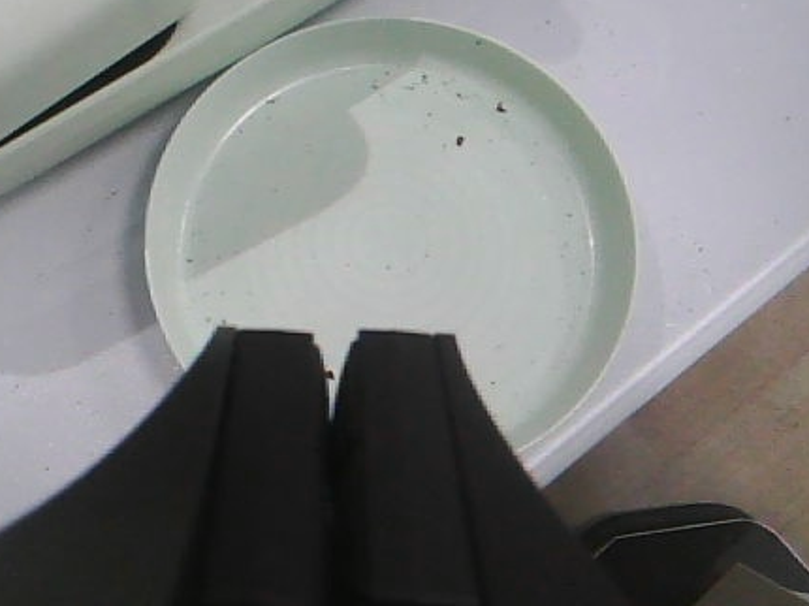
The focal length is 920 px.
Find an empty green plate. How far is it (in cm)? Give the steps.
Pixel: (392, 230)
Opposite edges: (162, 157), (635, 277)
Apparent size = √((635 - 162)² + (277 - 157)²) = 488 px
Actual size ≈ 18.3 cm
Depth = focal length · actual size / apparent size = 920 · 18.3 / 488 = 34.5 cm
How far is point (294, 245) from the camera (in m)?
0.358
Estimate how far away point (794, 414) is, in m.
1.084
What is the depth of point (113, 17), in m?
0.289
